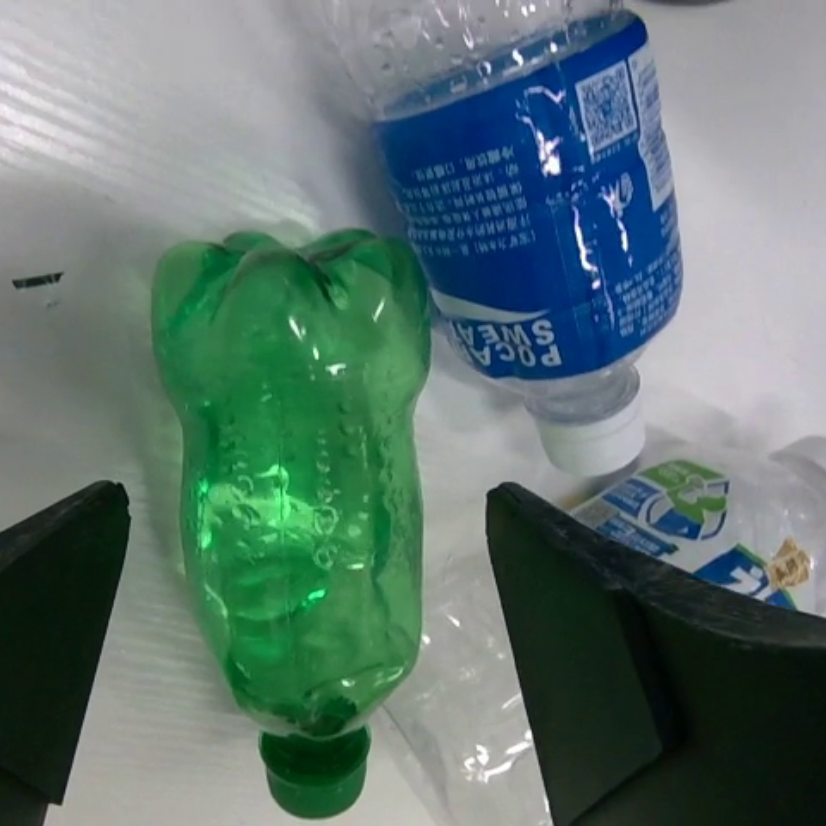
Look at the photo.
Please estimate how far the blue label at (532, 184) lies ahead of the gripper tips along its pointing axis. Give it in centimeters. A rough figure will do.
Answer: Measured along the approach axis, the fingertips are short of the blue label at (532, 184) by 4 cm.
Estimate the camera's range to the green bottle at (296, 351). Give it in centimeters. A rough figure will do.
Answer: Looking through the camera, the green bottle at (296, 351) is about 13 cm away.
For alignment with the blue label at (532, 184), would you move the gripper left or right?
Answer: Aligning the TCP with the blue label at (532, 184) requires a shift to the right.
